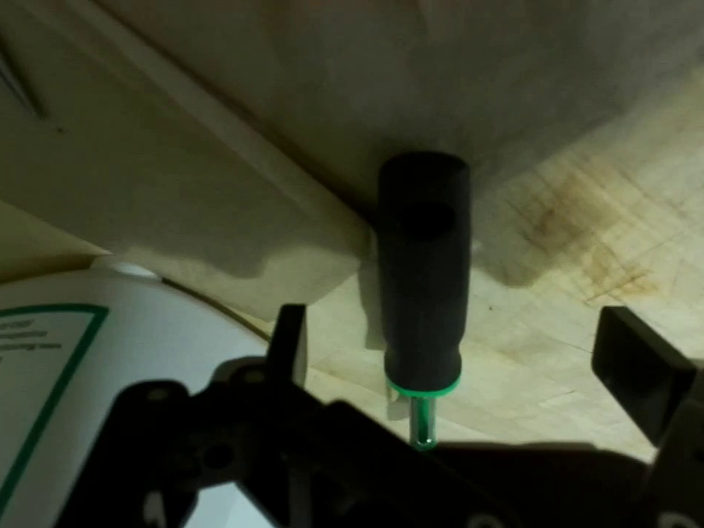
[request] Work out how far the point at (653, 325) is from the camera's viewpoint.
[reply] Around 206 mm.
[request] Pick the nearer of the point at (577, 425) and the point at (538, 292).
[reply] The nearer one is the point at (538, 292).
[request] At what distance from the camera does the point at (366, 353) appear?
[reply] It's roughly 240 mm from the lens.
